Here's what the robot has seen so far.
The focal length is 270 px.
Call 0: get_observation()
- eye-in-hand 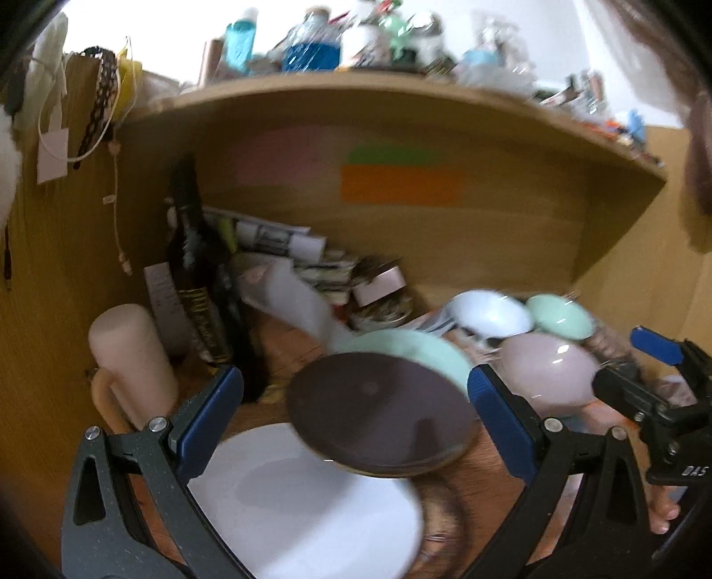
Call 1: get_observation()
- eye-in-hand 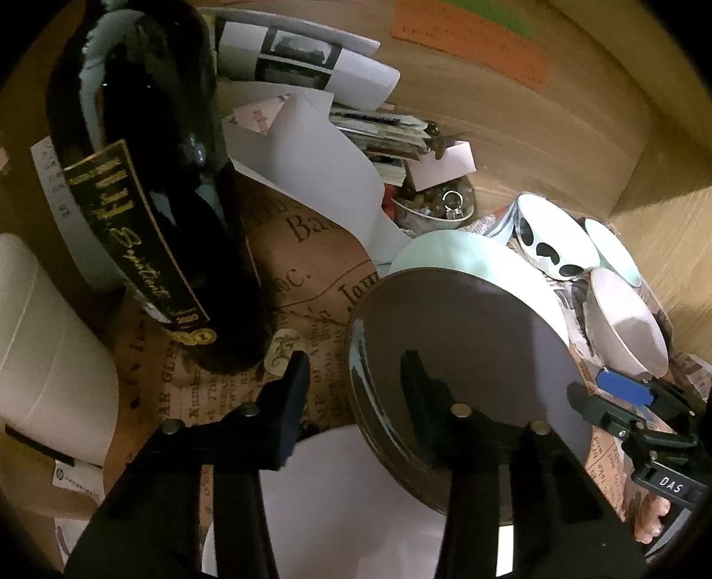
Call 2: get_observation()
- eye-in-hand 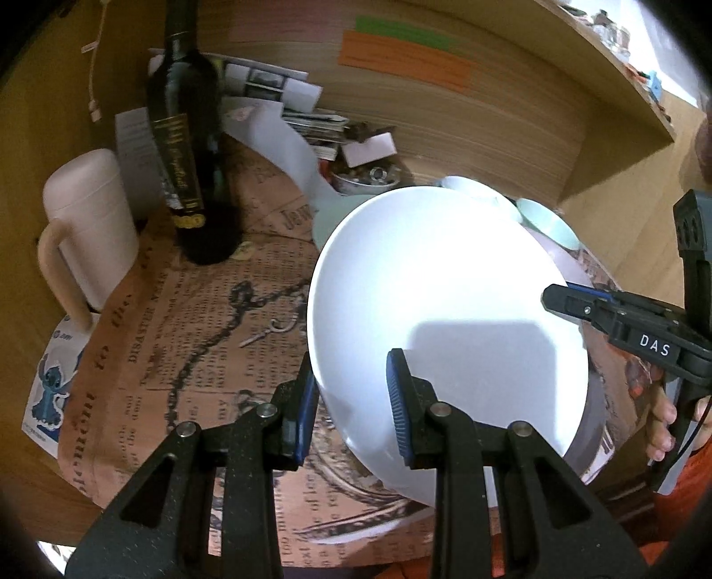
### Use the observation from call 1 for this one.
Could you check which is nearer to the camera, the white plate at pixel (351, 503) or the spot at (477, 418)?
The spot at (477, 418)

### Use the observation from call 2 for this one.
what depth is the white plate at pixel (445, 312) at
15.2cm

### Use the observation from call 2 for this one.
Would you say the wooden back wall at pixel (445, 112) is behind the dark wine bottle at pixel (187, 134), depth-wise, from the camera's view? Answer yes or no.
Yes

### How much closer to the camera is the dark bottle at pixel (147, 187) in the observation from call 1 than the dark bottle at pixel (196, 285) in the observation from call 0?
16.5cm

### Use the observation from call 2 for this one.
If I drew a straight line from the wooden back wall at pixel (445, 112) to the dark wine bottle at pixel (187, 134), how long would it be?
38.2cm

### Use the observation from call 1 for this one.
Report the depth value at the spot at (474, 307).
20.0cm

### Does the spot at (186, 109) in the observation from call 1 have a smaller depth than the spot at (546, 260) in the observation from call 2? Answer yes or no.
Yes

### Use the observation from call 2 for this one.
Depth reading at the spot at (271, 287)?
23.6cm

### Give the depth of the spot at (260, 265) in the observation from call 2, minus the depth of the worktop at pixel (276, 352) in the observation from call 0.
-6.2cm

